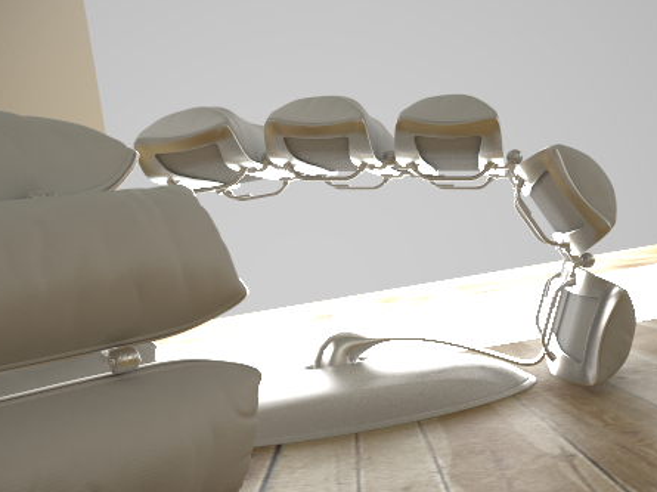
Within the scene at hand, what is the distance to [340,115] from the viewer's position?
1579 millimetres

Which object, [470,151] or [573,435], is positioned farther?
[470,151]

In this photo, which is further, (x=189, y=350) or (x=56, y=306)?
(x=189, y=350)

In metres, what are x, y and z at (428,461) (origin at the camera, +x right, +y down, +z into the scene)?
(0.10, 0.21, 1.28)

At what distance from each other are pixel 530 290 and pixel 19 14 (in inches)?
167

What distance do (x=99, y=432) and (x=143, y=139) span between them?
655 millimetres

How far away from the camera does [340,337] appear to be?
6.01 ft

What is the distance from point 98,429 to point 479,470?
0.37 meters

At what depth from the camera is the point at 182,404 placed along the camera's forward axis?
3.56 ft

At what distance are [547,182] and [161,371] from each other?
2.07 ft

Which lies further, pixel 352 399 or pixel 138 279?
pixel 352 399

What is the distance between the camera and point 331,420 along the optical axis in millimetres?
1606

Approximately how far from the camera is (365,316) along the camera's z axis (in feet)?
15.1

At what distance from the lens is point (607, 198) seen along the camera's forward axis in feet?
5.08

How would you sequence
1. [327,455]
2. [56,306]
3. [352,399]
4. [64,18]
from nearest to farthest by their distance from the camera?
[56,306] < [327,455] < [352,399] < [64,18]

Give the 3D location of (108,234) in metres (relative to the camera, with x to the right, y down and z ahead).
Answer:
(-0.18, -0.01, 1.04)

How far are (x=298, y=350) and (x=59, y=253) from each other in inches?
93.0

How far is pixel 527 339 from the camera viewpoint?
2.52 meters

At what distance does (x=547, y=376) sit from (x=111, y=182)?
0.84 metres

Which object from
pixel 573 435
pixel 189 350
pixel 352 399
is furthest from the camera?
pixel 189 350

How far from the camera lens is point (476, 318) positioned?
345 centimetres

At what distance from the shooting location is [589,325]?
5.10 ft

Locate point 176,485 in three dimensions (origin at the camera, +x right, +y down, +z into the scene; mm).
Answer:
(-123, 194, 1058)
